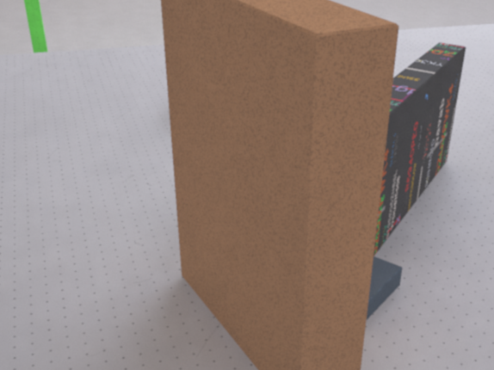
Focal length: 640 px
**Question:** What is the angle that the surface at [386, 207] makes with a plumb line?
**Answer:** 0°

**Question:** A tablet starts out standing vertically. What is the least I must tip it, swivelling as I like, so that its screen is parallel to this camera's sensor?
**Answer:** 27°

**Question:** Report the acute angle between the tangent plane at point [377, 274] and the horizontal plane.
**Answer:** 0°

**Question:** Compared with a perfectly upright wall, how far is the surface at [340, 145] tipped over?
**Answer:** 0°

